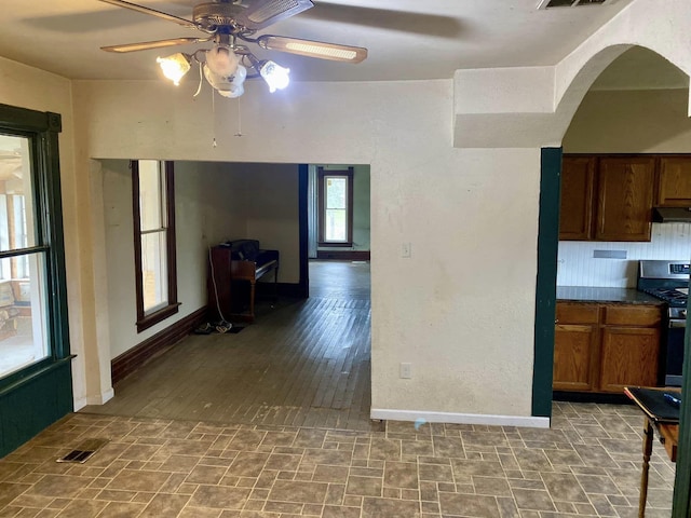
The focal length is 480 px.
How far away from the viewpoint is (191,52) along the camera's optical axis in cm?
279

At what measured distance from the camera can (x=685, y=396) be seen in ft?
5.20

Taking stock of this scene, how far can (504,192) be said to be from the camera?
3.38 metres

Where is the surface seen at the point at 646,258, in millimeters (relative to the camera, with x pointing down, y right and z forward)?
(-5, 2600, 4191)

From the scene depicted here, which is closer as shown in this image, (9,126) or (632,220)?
(9,126)

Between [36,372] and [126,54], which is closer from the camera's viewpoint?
[126,54]

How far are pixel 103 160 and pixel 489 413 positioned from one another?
3511 millimetres

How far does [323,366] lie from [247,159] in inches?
86.8

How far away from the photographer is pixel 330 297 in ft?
26.2

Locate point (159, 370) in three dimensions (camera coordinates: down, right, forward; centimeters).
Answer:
(105, -176, 457)

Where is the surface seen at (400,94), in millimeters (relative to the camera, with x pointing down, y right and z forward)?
(-1136, 376, 3344)

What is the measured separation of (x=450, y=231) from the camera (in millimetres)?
3443

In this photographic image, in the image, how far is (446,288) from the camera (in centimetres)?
349

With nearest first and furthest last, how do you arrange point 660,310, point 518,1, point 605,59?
point 518,1 → point 605,59 → point 660,310

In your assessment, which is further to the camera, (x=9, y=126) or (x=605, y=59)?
(x=9, y=126)

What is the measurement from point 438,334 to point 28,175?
3.05 metres

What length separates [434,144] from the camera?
133 inches

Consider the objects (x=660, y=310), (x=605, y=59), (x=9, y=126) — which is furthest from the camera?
(x=660, y=310)

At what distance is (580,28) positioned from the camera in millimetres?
2252

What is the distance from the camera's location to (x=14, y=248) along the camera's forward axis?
3.19m

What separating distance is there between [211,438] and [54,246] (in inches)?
68.6

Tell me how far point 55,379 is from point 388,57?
317 centimetres

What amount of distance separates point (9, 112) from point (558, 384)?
14.1 feet
